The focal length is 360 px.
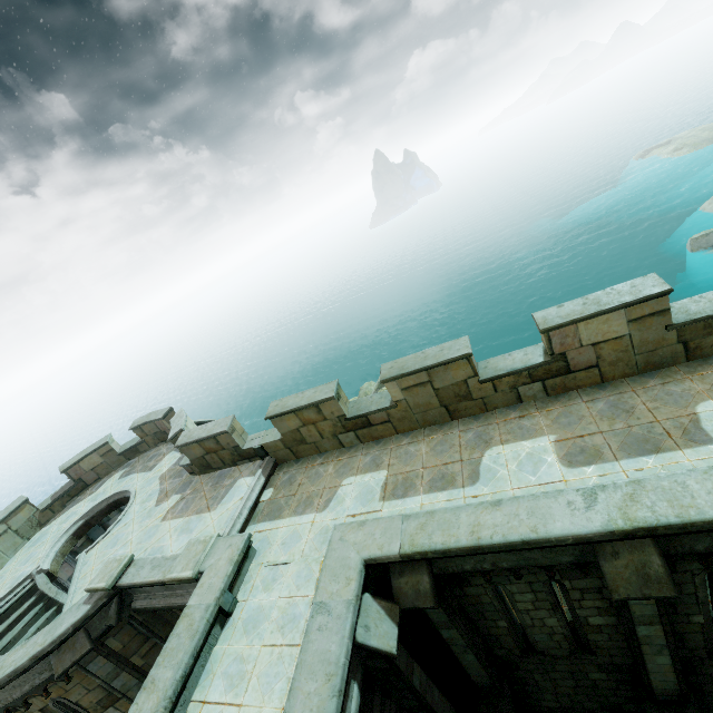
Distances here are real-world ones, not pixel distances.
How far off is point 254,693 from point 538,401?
7.89 m

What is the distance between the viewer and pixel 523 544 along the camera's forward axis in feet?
17.5

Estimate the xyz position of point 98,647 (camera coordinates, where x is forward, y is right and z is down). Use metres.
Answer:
(9.27, -6.71, 7.58)

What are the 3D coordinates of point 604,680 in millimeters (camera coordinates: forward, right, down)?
(7449, 5180, 6762)

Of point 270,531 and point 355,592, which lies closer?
point 355,592

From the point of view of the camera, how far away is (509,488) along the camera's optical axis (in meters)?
6.85

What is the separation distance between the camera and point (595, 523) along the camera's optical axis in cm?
507

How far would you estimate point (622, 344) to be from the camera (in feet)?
24.4

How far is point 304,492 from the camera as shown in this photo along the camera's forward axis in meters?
9.60

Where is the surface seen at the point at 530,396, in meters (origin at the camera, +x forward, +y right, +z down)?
(8.45, 4.13, 0.94)

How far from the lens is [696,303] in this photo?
23.2 ft

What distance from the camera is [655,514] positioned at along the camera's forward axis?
15.8ft

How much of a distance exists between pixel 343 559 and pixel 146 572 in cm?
603

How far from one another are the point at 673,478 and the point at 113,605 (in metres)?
12.7

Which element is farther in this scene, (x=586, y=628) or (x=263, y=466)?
(x=263, y=466)

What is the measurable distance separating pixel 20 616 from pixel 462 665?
1386cm

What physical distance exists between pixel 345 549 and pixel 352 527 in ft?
1.50

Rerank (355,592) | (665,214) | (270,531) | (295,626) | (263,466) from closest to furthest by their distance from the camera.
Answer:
(355,592) → (295,626) → (270,531) → (263,466) → (665,214)

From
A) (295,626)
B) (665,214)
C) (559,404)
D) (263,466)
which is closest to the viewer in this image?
(295,626)

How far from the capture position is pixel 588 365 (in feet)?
25.6

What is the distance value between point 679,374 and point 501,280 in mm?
70693

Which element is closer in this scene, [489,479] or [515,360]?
[489,479]

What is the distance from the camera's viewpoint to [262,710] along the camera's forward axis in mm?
5633
